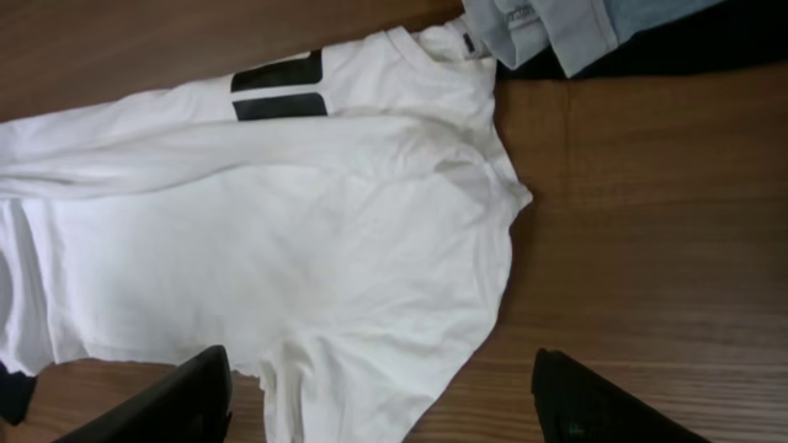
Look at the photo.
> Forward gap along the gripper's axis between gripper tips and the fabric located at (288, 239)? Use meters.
About 0.261 meters
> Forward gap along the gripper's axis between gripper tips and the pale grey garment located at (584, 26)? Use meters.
About 0.190 meters
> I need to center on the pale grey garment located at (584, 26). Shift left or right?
Right
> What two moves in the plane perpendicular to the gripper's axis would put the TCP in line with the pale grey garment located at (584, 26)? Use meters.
0.114 meters to the right, then 0.078 meters up
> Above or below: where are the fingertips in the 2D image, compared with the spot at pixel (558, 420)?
Above
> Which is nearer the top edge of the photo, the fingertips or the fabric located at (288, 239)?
The fabric located at (288, 239)
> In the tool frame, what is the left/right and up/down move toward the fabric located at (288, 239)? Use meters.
0.097 meters to the left, then 0.101 meters down
